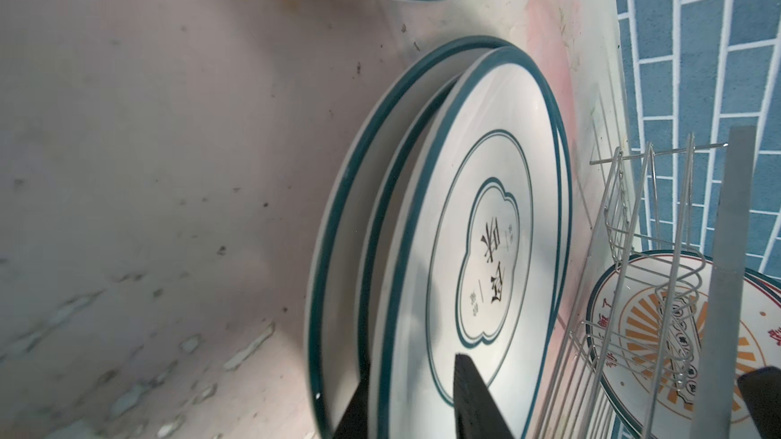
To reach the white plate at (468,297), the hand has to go right.
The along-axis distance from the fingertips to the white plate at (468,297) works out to forty-three millimetres.
